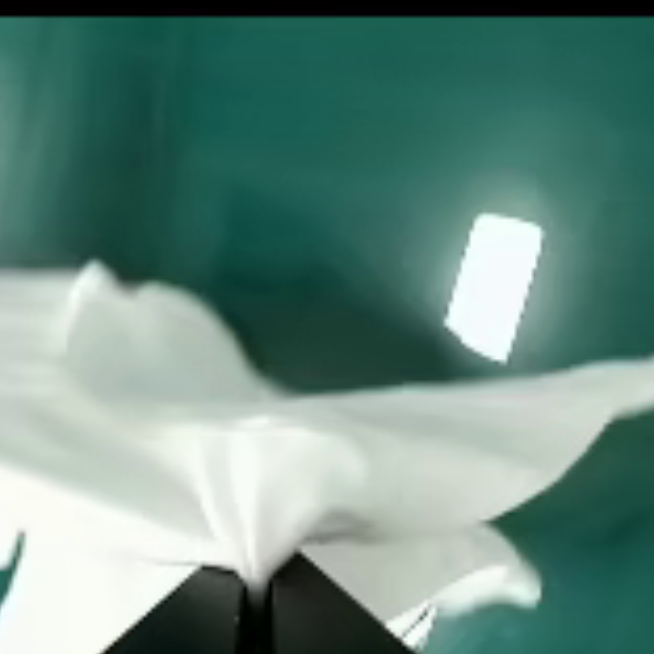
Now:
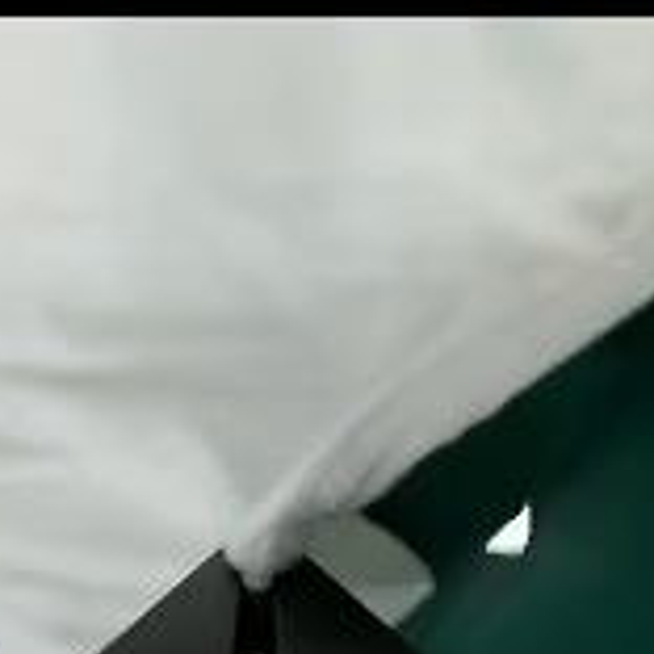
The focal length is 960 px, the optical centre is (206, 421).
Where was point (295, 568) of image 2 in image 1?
on the gripper
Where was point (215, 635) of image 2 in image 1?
on the gripper
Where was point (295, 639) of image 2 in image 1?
on the gripper
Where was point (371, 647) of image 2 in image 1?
on the gripper
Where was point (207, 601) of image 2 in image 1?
on the gripper
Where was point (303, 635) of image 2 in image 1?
on the gripper
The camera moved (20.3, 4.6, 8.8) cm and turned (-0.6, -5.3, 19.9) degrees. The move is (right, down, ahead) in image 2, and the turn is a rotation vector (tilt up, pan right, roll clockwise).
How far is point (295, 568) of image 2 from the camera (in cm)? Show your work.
Match in image 1: it moves with the camera, so can't triangulate
Estimated depth ≈ 14.8 cm
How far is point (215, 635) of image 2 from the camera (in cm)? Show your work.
Match in image 1: it moves with the camera, so can't triangulate
Estimated depth ≈ 12.5 cm
